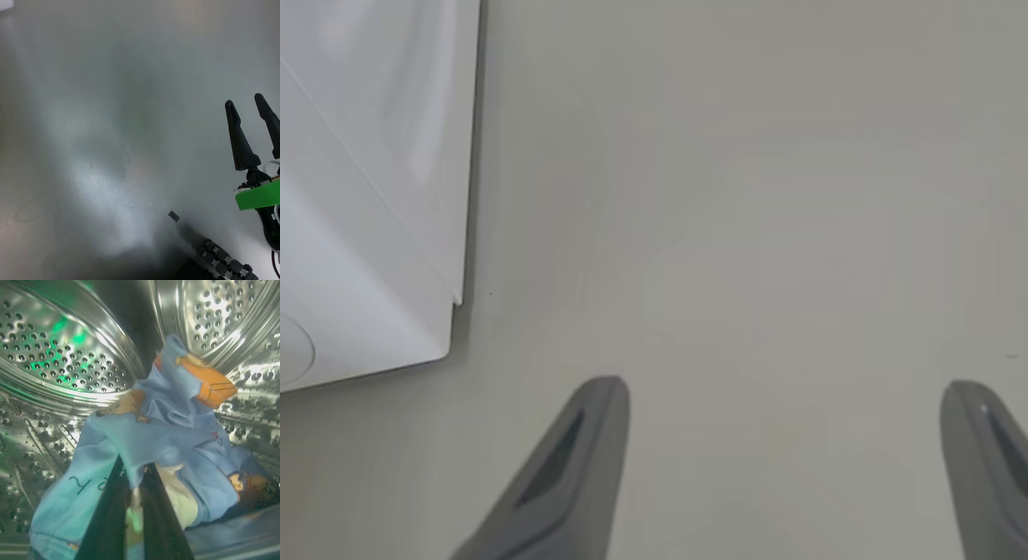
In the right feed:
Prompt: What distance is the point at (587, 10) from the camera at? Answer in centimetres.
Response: 70.8 centimetres.

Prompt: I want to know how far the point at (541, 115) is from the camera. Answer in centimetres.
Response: 63.5 centimetres.

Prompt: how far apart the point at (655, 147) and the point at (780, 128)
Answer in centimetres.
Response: 9.2 centimetres.

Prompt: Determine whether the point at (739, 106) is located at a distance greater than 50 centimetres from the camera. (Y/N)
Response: Y.

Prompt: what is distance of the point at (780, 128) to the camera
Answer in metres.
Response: 0.571 metres.

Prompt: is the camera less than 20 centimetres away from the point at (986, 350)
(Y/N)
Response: N.

